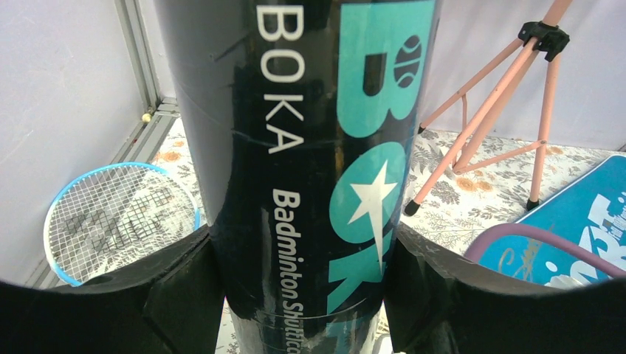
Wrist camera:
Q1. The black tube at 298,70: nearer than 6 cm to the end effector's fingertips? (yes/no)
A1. no

